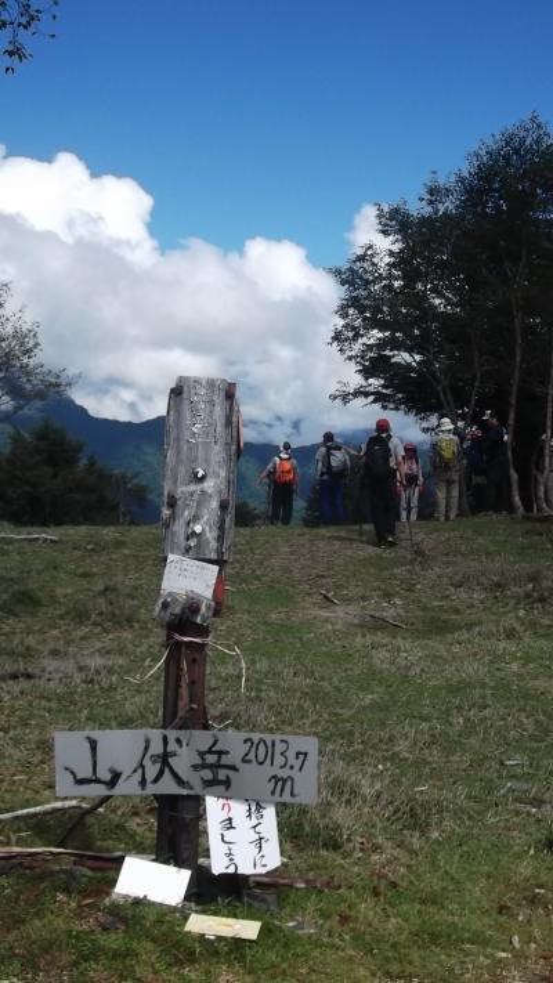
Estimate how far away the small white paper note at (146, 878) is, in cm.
466.8
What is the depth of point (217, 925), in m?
4.439
